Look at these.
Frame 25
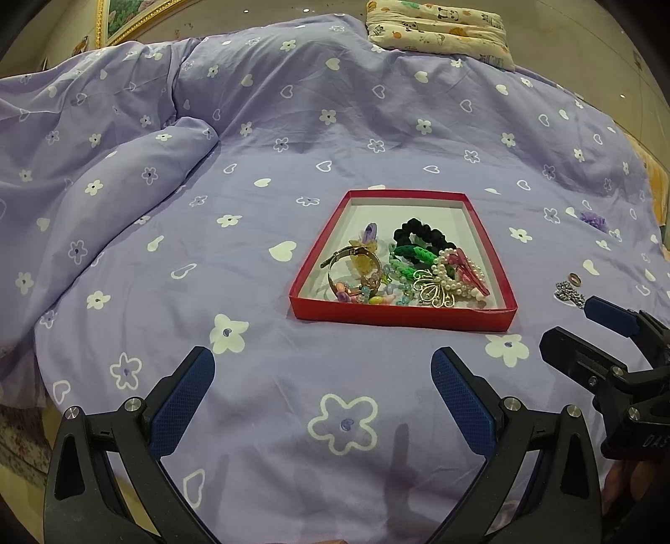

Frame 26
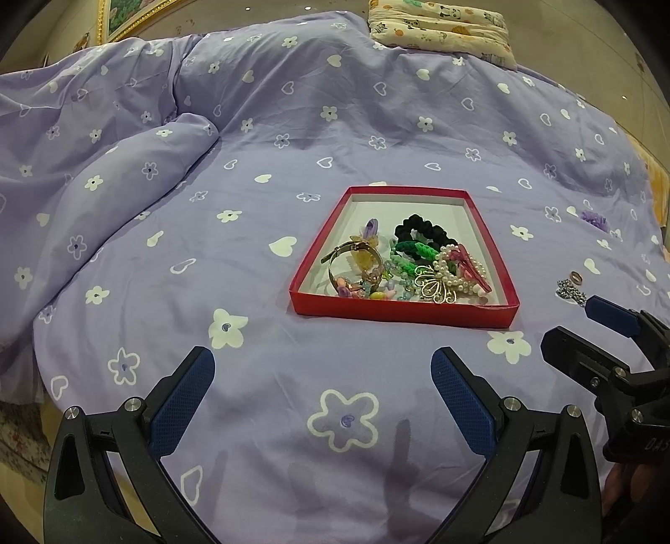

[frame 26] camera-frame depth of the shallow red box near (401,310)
Maybe 8.1 inches.

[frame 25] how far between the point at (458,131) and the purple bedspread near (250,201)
approx 21.1 inches

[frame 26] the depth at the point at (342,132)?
Looks like 21.9 inches.

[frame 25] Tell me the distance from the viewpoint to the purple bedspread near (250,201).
18.4 inches from the camera.

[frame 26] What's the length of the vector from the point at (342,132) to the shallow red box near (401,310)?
Approximately 20.2 inches.

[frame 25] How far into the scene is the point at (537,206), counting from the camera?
Looks like 14.8 inches.

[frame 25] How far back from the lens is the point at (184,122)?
Maybe 23.9 inches.

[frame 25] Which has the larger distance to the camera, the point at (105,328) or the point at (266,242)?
The point at (266,242) is farther.

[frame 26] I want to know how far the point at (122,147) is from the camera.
Depth: 16.7 inches.

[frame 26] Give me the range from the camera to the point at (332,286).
Estimated at 10.8 inches.

